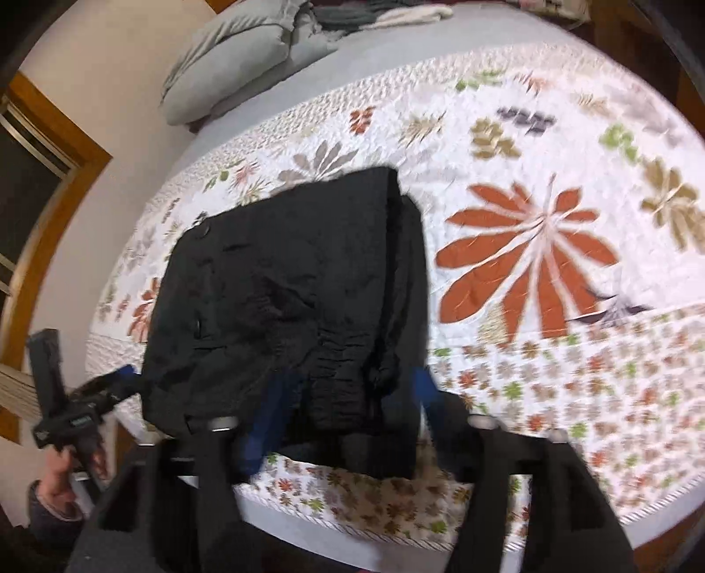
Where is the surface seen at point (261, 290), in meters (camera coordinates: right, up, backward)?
(-0.057, 0.006, -0.167)

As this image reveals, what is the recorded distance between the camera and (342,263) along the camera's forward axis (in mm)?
143

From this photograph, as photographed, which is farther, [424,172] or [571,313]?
[424,172]

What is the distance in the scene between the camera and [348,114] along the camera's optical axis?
17.38 inches

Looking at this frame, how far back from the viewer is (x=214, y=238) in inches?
8.01

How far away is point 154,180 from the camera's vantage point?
1329 mm

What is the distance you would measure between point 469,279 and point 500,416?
0.11 m

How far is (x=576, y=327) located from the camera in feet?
0.48

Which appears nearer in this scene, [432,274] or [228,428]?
[228,428]

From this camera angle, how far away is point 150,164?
126.8cm

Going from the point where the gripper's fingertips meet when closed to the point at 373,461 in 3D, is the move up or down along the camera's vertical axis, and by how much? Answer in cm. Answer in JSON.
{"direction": "down", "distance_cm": 6.3}

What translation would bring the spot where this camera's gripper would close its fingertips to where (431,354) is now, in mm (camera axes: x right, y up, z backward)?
(59, -4, -64)

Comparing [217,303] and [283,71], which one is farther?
[283,71]

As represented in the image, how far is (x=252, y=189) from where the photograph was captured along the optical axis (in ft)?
1.53

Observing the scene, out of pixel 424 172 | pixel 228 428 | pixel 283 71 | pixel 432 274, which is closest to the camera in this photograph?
pixel 228 428

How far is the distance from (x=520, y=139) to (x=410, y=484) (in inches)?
14.17

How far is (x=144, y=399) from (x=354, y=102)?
2.030 feet

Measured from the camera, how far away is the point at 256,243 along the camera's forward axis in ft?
0.58

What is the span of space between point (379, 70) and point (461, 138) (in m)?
0.44

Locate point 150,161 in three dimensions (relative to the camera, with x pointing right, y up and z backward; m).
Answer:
(-1.346, 0.940, -1.269)

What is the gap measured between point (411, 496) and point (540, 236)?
231 mm

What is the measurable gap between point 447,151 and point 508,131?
0.288 feet

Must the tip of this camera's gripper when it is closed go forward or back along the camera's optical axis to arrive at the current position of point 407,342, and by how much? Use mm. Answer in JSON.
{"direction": "forward", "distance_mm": 42}

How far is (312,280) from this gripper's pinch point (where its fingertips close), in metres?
0.06

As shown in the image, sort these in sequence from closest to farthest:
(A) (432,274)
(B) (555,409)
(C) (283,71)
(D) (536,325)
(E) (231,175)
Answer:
(B) (555,409) → (D) (536,325) → (A) (432,274) → (E) (231,175) → (C) (283,71)

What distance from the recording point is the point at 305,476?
7.64 inches

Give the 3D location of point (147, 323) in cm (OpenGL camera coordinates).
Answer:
(-39.2, -4.4, -41.5)
